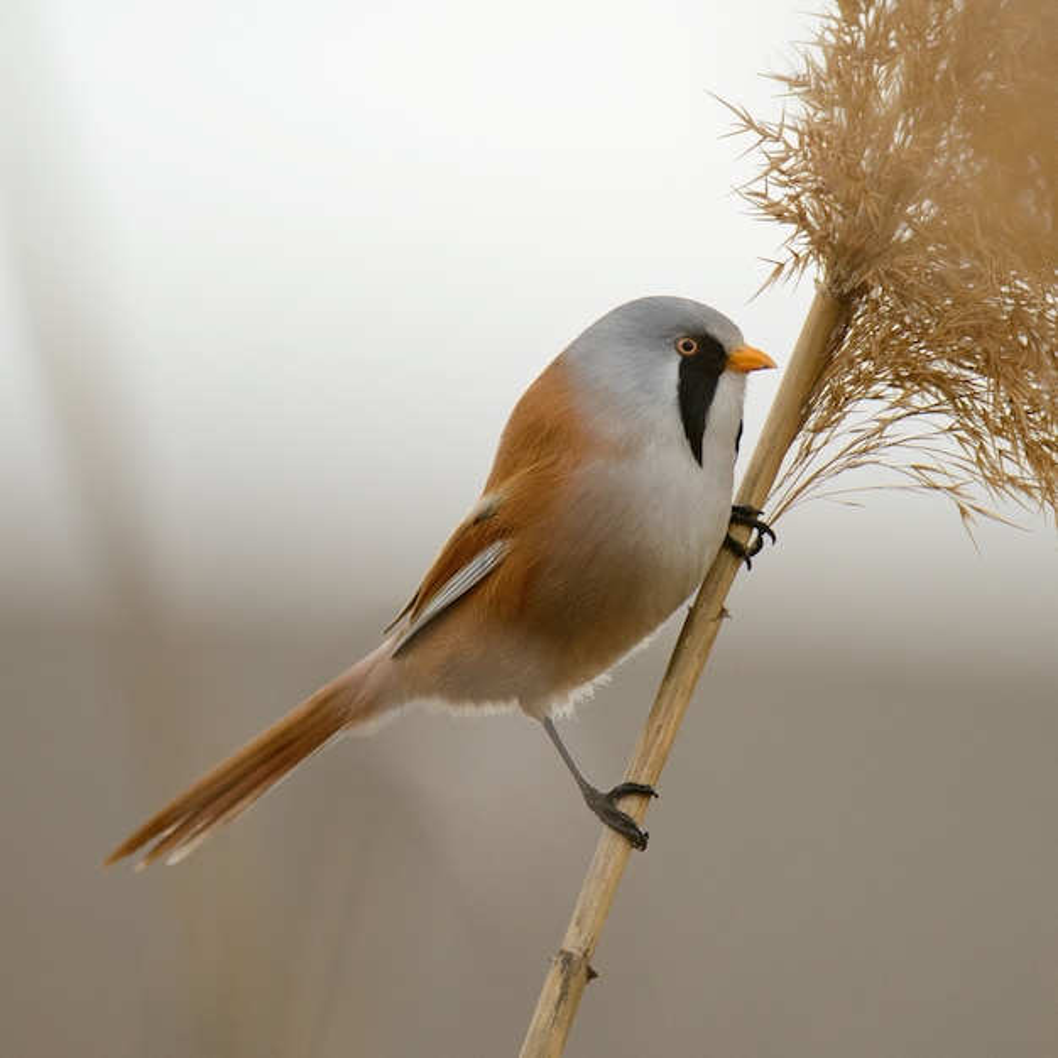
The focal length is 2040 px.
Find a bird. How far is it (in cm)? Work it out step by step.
Location: (543, 560)
Edges: (137, 864), (761, 352)
Span in pixels = √((761 - 137)² + (864 - 352)²) = 807 px
True span ≈ 14.0 cm
Depth = focal length × true span / span in pixels = 2040 × 14.0 / 807 = 35.4 cm
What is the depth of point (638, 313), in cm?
35.3
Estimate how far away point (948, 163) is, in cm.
31.1
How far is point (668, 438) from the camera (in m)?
0.35
